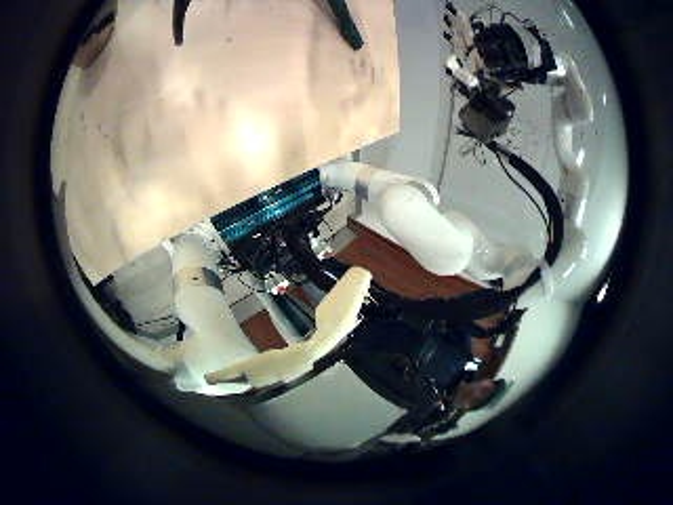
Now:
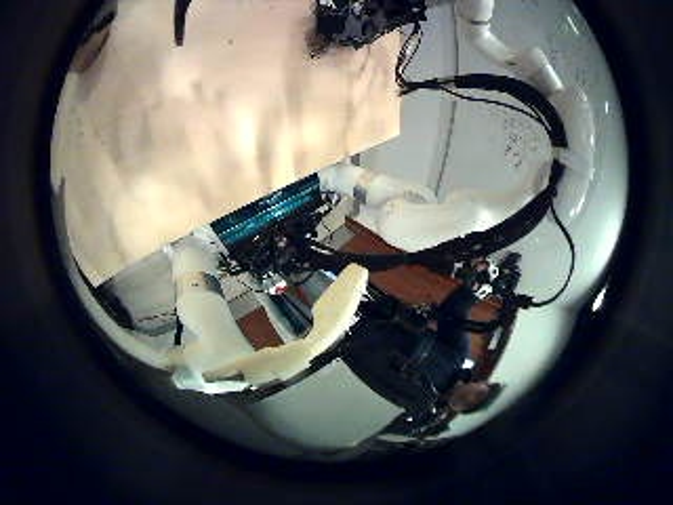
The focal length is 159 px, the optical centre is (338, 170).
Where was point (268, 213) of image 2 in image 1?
[268, 211]
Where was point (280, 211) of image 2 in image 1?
[280, 209]
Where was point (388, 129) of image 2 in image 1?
[387, 126]
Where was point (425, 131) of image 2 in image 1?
[425, 129]
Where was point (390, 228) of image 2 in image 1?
[392, 225]
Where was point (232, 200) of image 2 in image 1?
[232, 197]
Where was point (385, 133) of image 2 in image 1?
[385, 130]
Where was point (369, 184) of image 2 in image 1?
[369, 179]
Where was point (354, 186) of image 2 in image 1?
[355, 181]
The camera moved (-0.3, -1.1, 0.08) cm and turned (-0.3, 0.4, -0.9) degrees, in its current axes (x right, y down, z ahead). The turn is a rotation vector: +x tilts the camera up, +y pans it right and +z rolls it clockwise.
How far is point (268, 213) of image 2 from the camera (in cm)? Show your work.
In image 1: (268, 211)
Lens distortion: small
Without the rotation = (268, 211) rotated by (0.3, -0.4, 0.9) degrees = (266, 209)
Disparity in y = 209 - 213 = -4 px, too small to triangulate
Depth ≈ 39.4 cm
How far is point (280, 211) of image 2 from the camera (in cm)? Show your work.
In image 1: (280, 209)
Lens distortion: small
Without the rotation = (280, 209) rotated by (0.3, -0.4, 0.9) degrees = (278, 207)
Disparity in y = 207 - 211 = -4 px, too small to triangulate
Depth ≈ 42.1 cm
